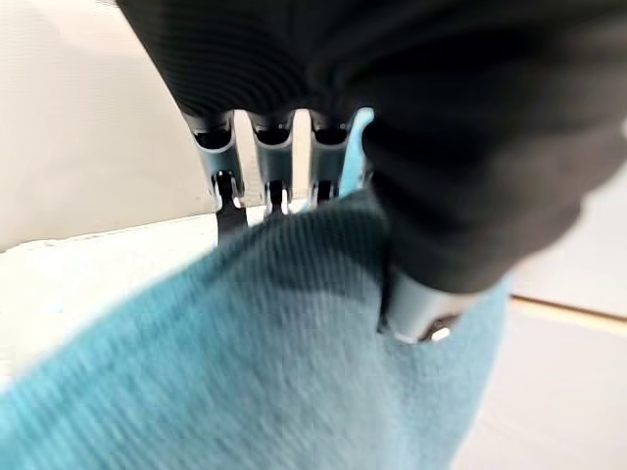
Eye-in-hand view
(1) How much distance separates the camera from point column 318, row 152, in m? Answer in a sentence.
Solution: Point column 318, row 152 appears at a camera distance of 0.120 metres.
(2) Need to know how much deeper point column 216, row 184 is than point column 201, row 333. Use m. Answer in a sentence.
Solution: Point column 216, row 184 is more remote from the camera than point column 201, row 333 by 0.071 metres.
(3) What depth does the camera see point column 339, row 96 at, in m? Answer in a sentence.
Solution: Point column 339, row 96 sits 0.068 metres from the camera.
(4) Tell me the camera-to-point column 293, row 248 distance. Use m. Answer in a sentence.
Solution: Along the camera's viewing axis, point column 293, row 248 is 0.078 metres out.
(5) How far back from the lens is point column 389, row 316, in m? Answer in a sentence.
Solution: The z-distance from the camera to point column 389, row 316 is 0.089 metres.
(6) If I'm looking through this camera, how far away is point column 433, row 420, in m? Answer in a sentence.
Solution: Point column 433, row 420 has a depth from the camera of 0.131 metres.
